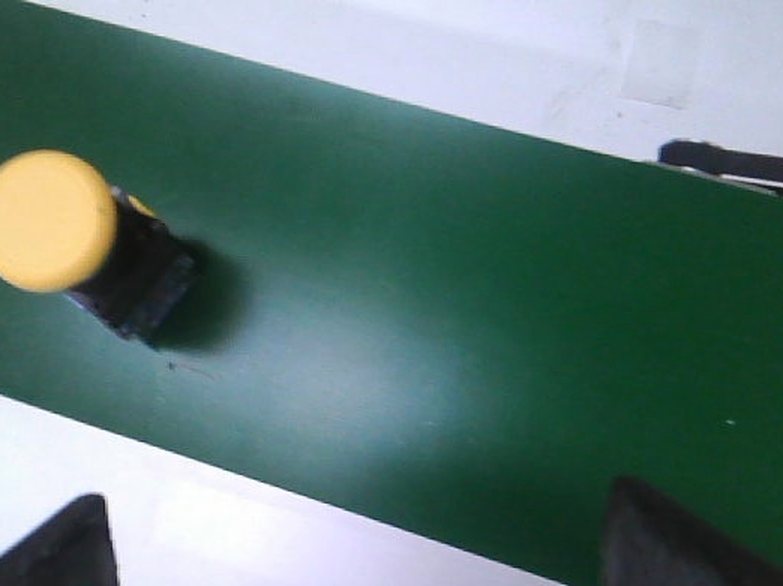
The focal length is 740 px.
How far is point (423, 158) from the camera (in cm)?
26.7
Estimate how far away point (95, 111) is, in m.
0.28
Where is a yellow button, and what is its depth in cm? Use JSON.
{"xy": [45, 213], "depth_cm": 19.2}
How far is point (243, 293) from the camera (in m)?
0.27
